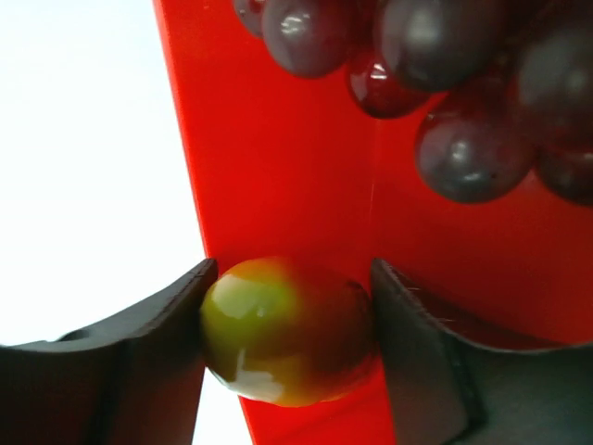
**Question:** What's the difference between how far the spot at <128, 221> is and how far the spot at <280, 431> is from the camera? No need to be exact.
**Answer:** 12 centimeters more distance.

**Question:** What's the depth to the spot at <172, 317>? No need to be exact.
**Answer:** Maybe 9 centimeters.

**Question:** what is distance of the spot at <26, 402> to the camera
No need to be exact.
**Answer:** The spot at <26, 402> sits about 5 centimeters away.

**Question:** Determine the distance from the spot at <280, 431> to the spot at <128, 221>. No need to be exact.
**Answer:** Around 21 centimeters, point to point.

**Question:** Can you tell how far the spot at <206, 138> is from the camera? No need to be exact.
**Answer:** 12 centimeters or so.

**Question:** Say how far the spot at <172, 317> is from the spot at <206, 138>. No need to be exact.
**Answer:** It's about 6 centimeters.

